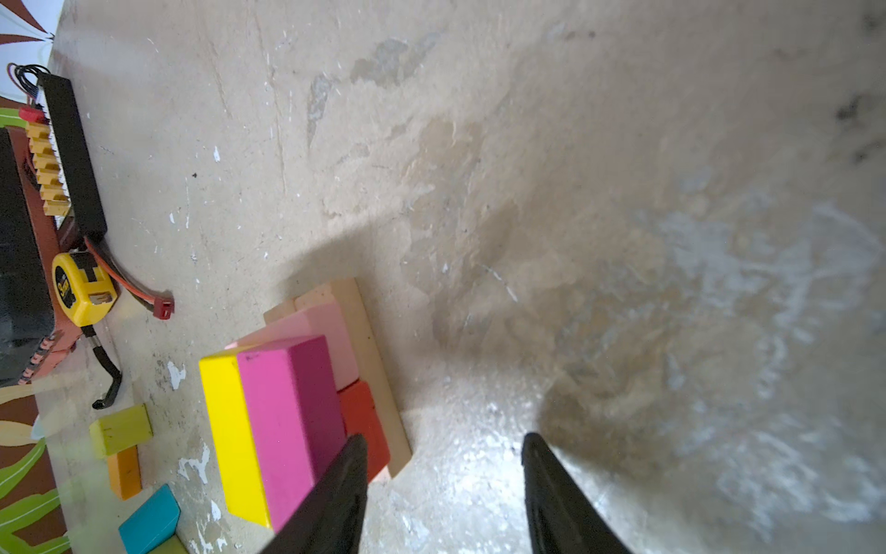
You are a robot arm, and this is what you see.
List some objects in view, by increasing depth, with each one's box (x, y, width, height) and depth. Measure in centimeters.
- pink block: [237, 336, 109, 195], 9.3 cm
- orange block: [338, 380, 52, 101], 11.2 cm
- yellow block: [199, 349, 72, 179], 11.2 cm
- pink block: [226, 302, 132, 88], 11.4 cm
- wooden block: [264, 278, 148, 199], 12.8 cm
- wooden block: [119, 484, 61, 70], 25.5 cm
- yellow tape measure: [53, 252, 65, 75], 25.6 cm
- wooden block: [90, 404, 63, 54], 25.8 cm
- wooden block: [107, 446, 35, 54], 28.8 cm

